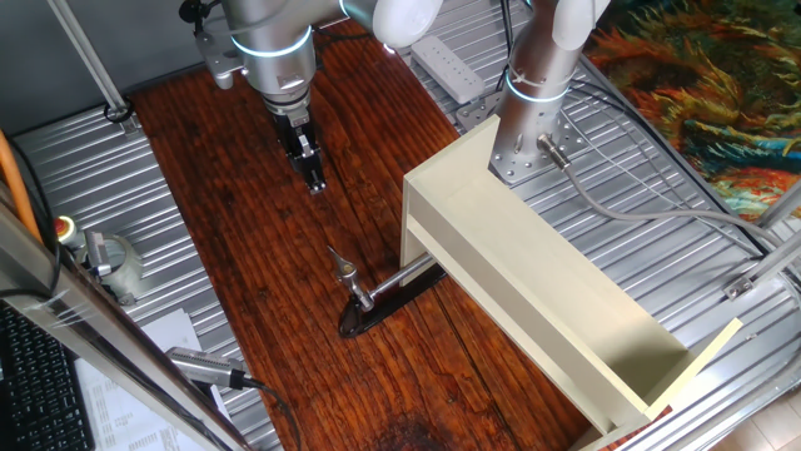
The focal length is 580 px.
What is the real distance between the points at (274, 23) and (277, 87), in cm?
10.4
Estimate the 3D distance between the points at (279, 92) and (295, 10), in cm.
12.4
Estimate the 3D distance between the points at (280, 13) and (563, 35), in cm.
51.4
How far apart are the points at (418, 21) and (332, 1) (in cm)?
10.6
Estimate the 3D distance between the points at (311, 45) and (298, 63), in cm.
3.3
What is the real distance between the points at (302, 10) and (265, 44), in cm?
5.9
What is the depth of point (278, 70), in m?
0.733
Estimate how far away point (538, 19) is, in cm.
97.2
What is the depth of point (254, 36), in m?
0.684
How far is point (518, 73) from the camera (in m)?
1.082
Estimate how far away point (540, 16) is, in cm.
96.4
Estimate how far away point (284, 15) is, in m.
0.669
